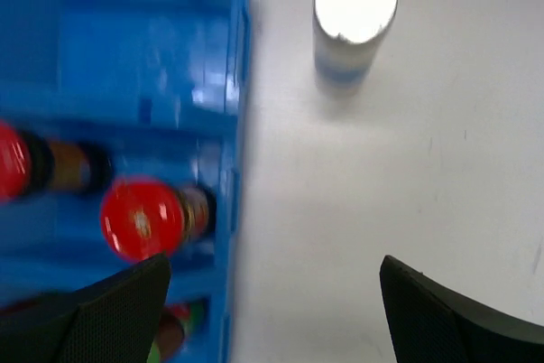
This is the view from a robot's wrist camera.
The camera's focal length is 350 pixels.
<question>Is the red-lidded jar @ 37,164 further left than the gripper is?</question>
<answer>yep</answer>
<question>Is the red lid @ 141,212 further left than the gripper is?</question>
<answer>yep</answer>
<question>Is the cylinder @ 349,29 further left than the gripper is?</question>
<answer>nope</answer>
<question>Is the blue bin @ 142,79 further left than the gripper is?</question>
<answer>yep</answer>
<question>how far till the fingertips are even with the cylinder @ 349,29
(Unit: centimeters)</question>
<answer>about 18 cm</answer>
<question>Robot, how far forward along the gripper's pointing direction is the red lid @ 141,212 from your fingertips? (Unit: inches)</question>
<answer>about 4 in</answer>
